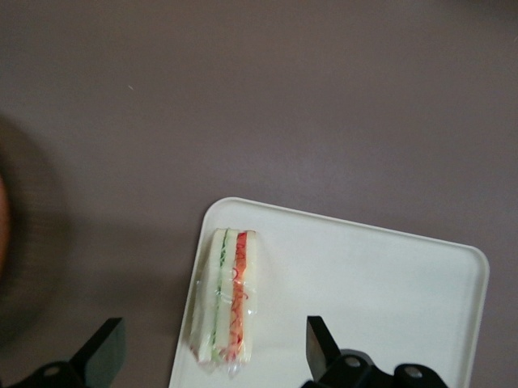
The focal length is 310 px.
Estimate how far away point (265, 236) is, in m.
0.382
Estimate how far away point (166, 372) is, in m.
0.365
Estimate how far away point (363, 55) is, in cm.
40.6
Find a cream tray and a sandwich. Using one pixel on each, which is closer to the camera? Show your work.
Cream tray: pixel (364, 283), depth: about 39.9 cm
Sandwich: pixel (227, 295), depth: about 31.7 cm
Compare the depths: 31.7 < 39.9
Closer to the camera: sandwich
